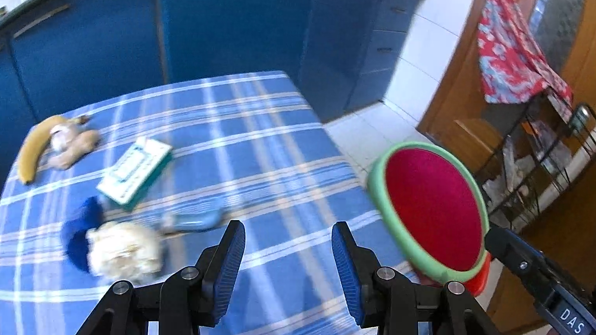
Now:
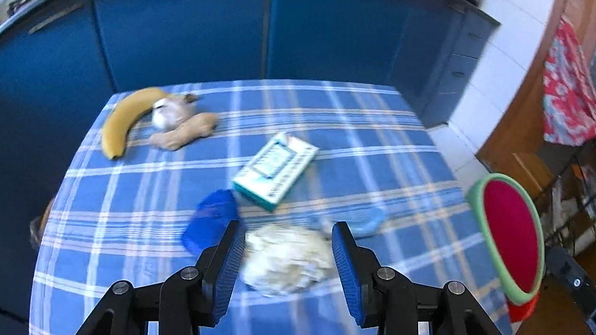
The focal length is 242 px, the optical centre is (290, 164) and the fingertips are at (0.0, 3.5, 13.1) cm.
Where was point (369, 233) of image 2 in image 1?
[209, 225]
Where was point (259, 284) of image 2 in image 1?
[100, 275]
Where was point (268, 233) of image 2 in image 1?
[103, 231]
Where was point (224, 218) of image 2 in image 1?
[83, 221]
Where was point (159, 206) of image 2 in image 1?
[54, 219]
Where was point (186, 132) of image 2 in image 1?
[72, 151]
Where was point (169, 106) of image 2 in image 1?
[62, 131]
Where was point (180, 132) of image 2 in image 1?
[68, 152]
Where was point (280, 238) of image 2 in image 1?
[109, 233]
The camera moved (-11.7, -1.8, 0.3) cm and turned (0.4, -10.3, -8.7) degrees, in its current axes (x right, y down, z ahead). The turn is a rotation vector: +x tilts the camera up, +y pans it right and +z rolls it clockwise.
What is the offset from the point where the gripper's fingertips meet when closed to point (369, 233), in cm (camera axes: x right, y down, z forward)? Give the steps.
In image 1: (209, 225)
Lens distortion: too large to triangulate
Estimated depth ≈ 21.7 cm
Right of the camera ≈ 7.6 cm
Down from the camera ≈ 6.7 cm
Offset = (right, down, depth) - fingertips = (7.6, 6.7, 21.7) - (0.0, 3.5, 13.1) = (7.6, 3.2, 8.6) cm
Would the fingertips close on that exact spot? no
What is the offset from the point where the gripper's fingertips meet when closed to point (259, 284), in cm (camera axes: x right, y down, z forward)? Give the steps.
In image 1: (100, 275)
Lens distortion: too large to triangulate
Estimated depth ≈ 16.1 cm
Right of the camera ≈ -2.3 cm
Down from the camera ≈ 8.8 cm
Offset = (right, down, depth) - fingertips = (-2.3, 8.8, 16.1) - (0.0, 3.5, 13.1) = (-2.3, 5.3, 3.0) cm
Would the fingertips close on that exact spot? no
